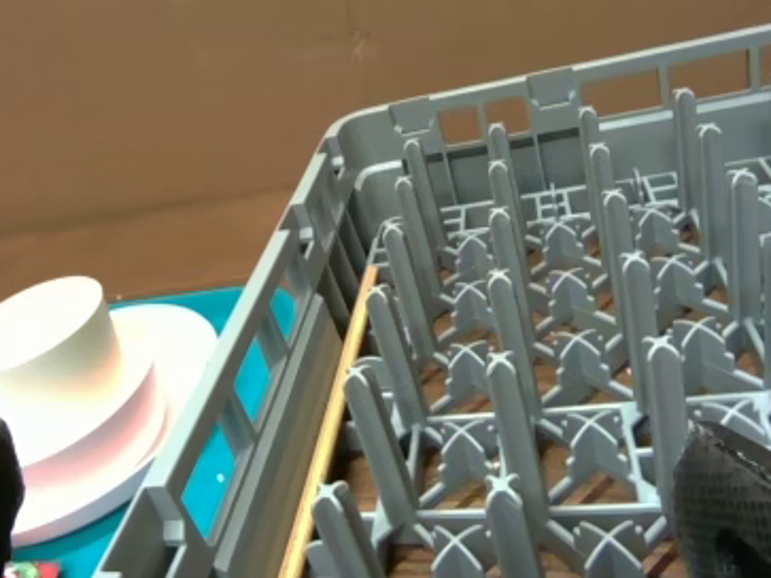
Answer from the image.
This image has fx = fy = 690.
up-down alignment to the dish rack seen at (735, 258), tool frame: 8.5 cm down
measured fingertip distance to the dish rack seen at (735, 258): 29.1 cm
